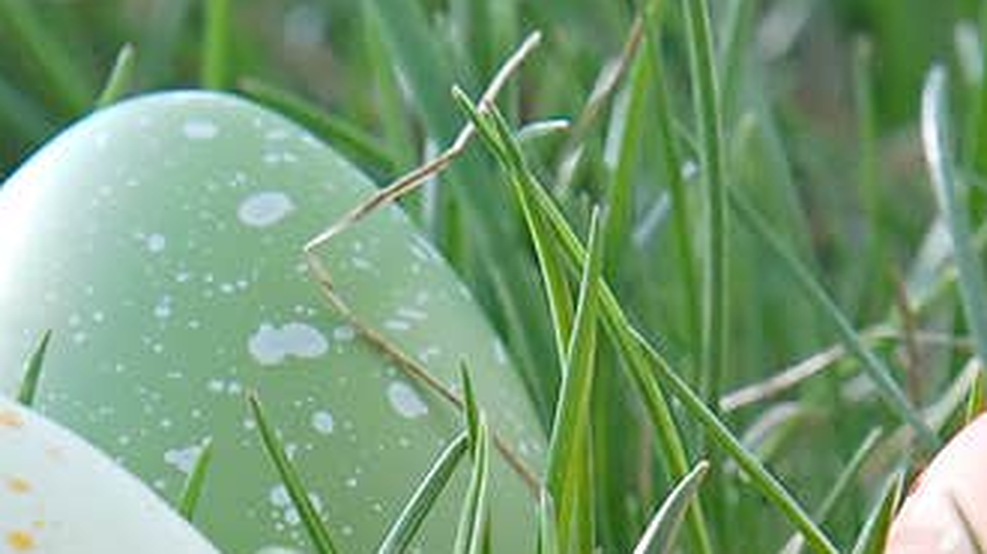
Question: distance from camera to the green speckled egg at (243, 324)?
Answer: 270 mm

